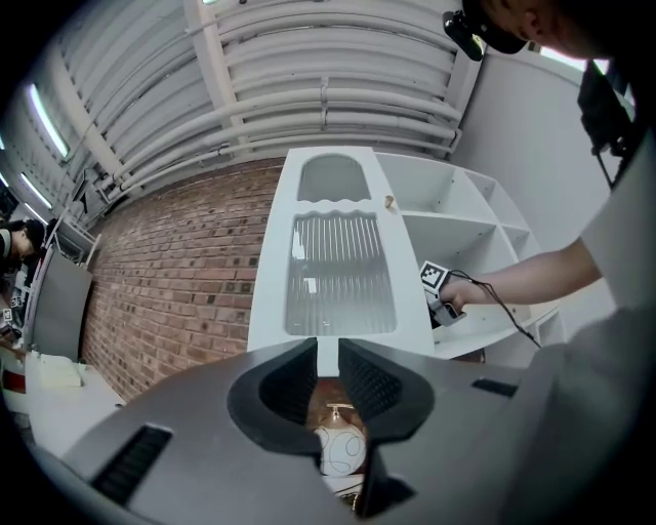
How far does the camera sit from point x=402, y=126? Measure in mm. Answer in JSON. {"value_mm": 803}
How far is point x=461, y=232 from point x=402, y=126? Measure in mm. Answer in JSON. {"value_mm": 940}
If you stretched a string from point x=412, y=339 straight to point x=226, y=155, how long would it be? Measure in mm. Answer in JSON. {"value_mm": 1727}
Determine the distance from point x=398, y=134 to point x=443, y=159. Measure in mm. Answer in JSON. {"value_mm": 584}
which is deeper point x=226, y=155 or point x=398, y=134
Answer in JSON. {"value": "point x=226, y=155"}
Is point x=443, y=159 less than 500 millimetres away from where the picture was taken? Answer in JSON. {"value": false}
